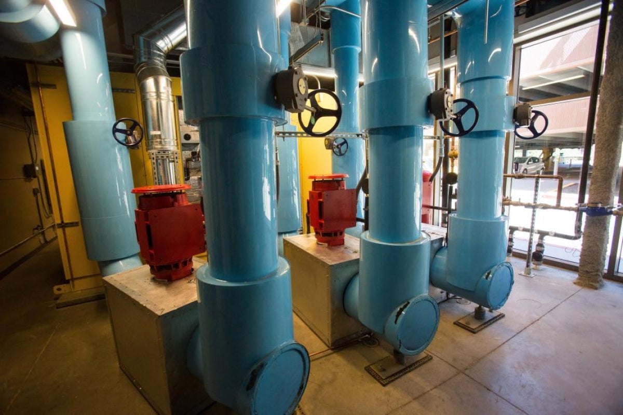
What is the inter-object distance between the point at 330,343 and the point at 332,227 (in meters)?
0.86

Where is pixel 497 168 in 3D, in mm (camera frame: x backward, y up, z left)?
(-1932, 269, -1293)

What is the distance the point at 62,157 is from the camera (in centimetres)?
287

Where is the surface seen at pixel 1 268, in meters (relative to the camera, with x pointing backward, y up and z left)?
(-3.87, -0.85, 4.31)

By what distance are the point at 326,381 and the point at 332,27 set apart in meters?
3.00

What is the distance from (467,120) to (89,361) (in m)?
3.18

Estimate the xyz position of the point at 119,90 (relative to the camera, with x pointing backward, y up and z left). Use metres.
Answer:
(-3.09, 1.30, 2.13)

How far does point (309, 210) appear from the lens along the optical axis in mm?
2383

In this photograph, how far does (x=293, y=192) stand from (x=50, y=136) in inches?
98.7

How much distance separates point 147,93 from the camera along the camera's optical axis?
252 centimetres

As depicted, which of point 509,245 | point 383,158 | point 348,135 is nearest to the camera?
point 383,158

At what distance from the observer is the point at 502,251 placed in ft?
6.51

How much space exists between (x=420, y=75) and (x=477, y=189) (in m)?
1.05

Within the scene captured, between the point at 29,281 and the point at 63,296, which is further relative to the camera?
the point at 29,281

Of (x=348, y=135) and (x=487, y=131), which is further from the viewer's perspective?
(x=348, y=135)

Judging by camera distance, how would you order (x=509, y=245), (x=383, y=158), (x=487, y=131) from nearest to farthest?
1. (x=383, y=158)
2. (x=487, y=131)
3. (x=509, y=245)

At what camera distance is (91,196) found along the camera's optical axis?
2408 mm

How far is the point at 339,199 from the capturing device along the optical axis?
7.32ft

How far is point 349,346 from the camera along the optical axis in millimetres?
2094

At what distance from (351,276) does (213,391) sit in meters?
1.25

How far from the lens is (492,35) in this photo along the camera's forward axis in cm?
180

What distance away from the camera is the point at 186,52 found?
833 mm

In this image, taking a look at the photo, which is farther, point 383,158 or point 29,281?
point 29,281
